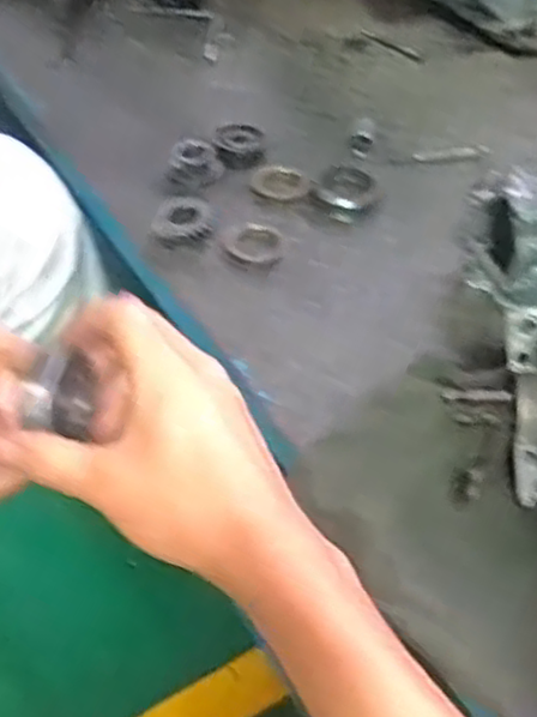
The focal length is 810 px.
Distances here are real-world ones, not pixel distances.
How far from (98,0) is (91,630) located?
3.016 feet

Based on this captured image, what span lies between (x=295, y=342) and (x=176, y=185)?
0.797ft

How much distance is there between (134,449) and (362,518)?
0.858 feet

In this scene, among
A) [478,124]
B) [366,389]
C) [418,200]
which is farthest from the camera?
[478,124]

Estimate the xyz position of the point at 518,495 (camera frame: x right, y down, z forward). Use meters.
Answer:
(0.176, 0.097, 0.561)

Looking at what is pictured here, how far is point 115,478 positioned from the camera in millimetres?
335

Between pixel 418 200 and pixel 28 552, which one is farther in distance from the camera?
pixel 28 552

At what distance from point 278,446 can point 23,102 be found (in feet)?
2.20

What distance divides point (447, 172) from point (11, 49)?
0.58 m

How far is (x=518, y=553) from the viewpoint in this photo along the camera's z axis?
548 mm

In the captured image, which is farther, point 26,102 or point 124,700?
point 124,700

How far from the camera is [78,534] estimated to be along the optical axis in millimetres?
1289

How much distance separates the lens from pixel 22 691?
4.087 feet

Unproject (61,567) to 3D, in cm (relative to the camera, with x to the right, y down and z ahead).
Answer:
(-33.2, 33.6, 128.1)

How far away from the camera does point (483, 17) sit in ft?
3.48

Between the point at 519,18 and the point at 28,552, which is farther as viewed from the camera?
the point at 28,552

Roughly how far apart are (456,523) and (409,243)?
329mm

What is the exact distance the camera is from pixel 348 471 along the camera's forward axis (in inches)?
23.05

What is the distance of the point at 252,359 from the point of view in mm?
686

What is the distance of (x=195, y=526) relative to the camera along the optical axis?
32.5cm

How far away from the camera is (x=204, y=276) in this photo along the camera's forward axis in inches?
30.19

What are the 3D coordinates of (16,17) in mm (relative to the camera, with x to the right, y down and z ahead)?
(-315, -424, 1046)

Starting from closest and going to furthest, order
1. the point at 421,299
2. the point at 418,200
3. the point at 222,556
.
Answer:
the point at 222,556
the point at 421,299
the point at 418,200
